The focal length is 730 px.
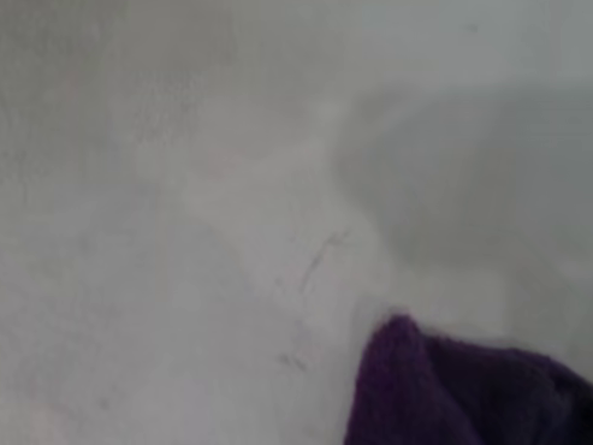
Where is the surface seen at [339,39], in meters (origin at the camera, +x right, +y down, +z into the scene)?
(0.014, -0.057, 0.226)

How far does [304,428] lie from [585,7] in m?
0.16

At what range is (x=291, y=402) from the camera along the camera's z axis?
0.21m

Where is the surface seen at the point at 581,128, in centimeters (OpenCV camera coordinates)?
(9.2, -3.1, 23.7)

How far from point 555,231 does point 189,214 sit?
114mm

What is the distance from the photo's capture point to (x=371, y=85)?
22.6cm

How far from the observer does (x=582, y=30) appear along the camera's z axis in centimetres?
24.2

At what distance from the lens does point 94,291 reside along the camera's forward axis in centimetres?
20.5

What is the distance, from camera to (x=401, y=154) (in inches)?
8.85

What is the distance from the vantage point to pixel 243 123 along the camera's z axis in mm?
217

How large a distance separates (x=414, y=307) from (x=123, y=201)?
91 millimetres

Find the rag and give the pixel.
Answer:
(478, 423)

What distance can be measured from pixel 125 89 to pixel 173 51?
19 mm

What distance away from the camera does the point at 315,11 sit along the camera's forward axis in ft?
0.74

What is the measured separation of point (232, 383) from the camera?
208mm
